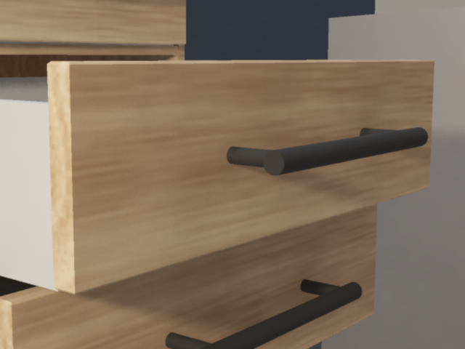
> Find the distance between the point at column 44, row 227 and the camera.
I'd estimate 12.2 in.
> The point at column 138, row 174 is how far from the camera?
I'd estimate 12.6 in.
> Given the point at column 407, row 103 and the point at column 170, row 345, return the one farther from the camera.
The point at column 407, row 103 is the more distant one.
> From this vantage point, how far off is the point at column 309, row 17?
Roughly 220.9 in from the viewpoint.
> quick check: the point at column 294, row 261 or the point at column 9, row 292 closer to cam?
The nearer one is the point at column 294, row 261.
